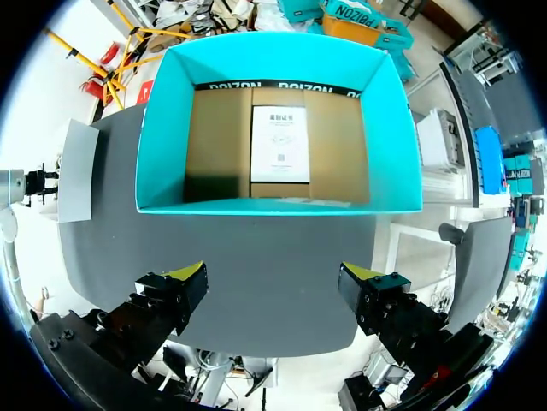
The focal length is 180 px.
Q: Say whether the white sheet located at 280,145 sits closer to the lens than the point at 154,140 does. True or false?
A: False.
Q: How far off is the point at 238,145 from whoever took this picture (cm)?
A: About 34.6cm from the camera.
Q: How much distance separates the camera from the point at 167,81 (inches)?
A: Maybe 8.7in.
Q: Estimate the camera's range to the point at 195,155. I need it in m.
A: Estimated at 0.341m.
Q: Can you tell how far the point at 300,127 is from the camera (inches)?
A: It's 13.7in away.
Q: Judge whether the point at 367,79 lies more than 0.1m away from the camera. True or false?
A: True.
